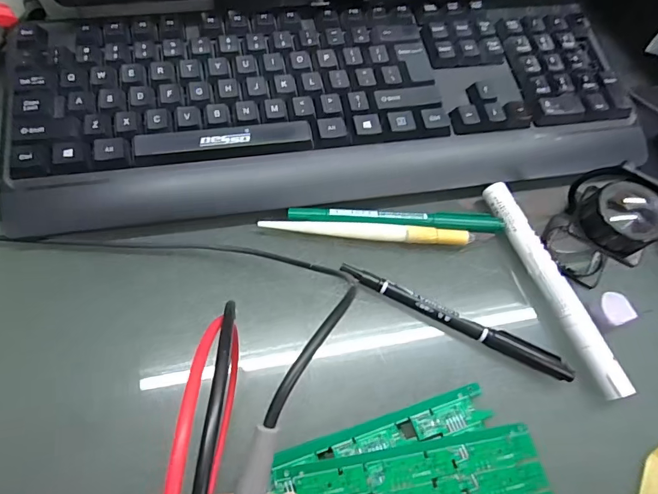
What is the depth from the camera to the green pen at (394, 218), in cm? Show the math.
Edges: (287, 211), (503, 224)
Physical size across the line of sight ≈ 14.3 cm
Size in pixels = sqrt((503 - 287)^2 + (224 - 211)^2) = 216 px
Focal length ≈ 410 px
Depth = focal length * physical size / size in pixels = 410 * 14.3 / 216 = 27.1 cm
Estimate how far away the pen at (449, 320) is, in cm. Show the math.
Edges: (341, 266), (574, 376)
Physical size across the line of sight ≈ 15.2 cm
Size in pixels = sqrt((574 - 341)^2 + (376 - 266)^2) = 258 px
Depth = focal length * physical size / size in pixels = 410 * 15.2 / 258 = 24.2 cm
